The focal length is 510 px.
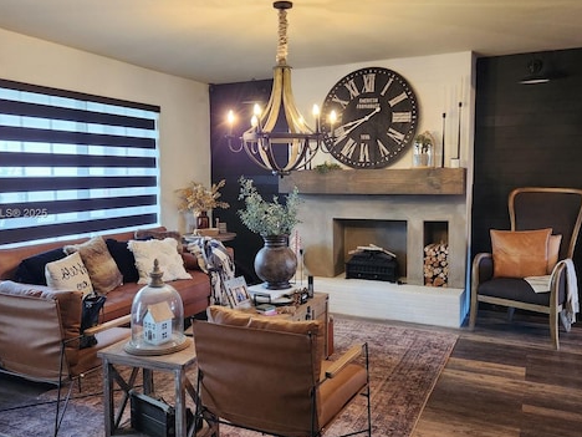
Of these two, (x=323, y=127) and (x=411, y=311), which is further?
(x=411, y=311)

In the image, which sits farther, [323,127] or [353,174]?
[353,174]

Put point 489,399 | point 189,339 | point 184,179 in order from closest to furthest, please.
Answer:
point 189,339 < point 489,399 < point 184,179

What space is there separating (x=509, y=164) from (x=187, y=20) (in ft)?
11.0

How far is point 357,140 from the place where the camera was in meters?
5.36

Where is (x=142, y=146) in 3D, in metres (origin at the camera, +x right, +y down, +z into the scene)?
(-1.57, -0.76, 5.41)

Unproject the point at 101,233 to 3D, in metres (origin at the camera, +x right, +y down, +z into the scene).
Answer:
(-1.83, 0.14, 4.94)

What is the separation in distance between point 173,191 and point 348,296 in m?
2.31

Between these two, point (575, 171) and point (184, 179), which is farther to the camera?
point (184, 179)

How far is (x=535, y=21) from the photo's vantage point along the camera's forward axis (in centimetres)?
386

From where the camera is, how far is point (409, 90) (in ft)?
16.7

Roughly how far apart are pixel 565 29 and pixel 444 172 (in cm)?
150

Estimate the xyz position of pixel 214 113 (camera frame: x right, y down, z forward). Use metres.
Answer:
(-0.96, -1.31, 6.39)

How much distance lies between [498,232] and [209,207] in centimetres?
308

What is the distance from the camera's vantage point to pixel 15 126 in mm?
4085

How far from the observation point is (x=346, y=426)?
293 cm

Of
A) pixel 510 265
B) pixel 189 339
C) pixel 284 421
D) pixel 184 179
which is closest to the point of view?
pixel 284 421

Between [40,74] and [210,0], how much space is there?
1840mm

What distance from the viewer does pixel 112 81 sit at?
4968 mm

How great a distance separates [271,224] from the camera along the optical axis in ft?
12.1

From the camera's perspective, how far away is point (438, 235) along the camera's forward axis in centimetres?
540

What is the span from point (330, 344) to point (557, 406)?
150 cm

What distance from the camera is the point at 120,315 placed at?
3.78 meters
